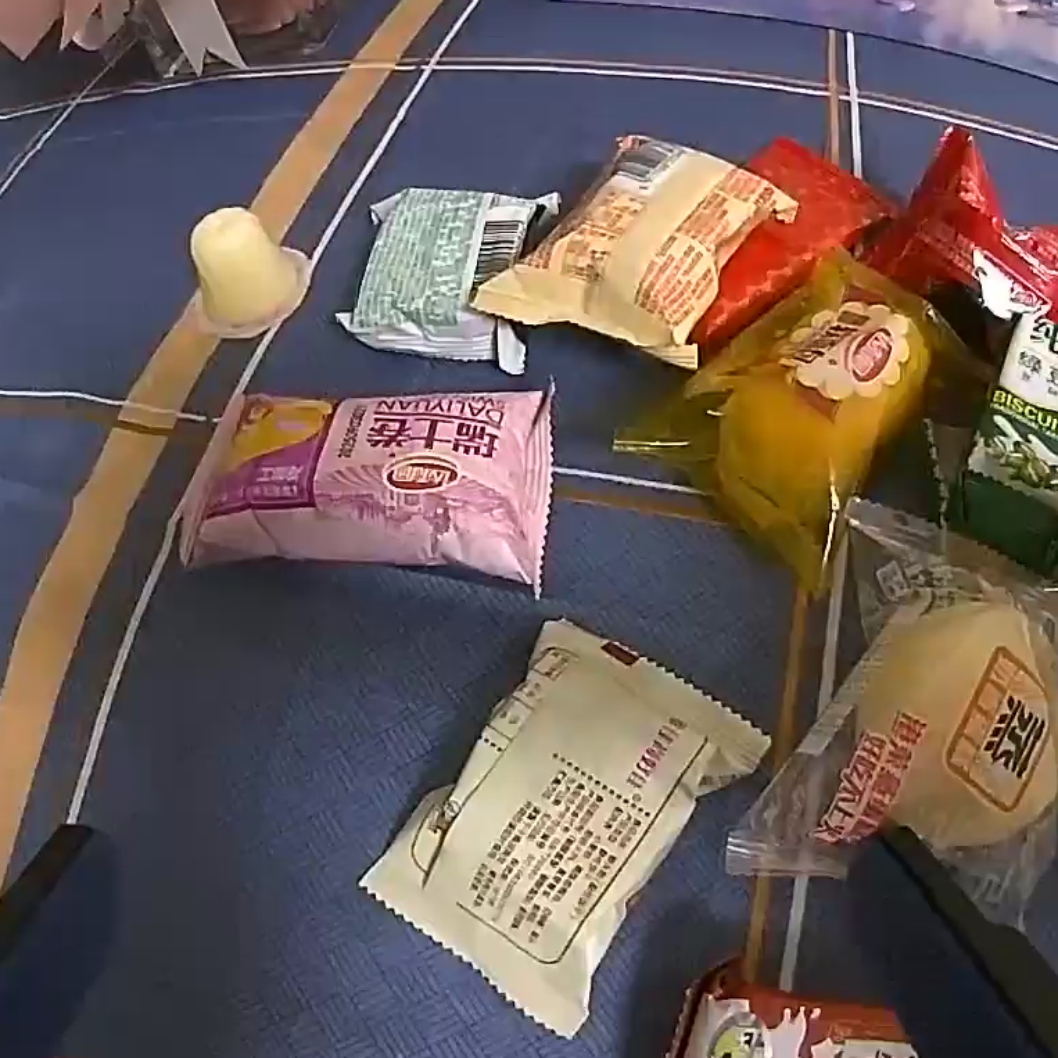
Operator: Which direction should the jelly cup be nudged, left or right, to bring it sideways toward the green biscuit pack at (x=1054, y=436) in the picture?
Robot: right
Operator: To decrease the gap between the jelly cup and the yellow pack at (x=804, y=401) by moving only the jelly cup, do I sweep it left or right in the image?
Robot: right
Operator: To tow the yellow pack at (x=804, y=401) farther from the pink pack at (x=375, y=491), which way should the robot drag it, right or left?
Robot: right
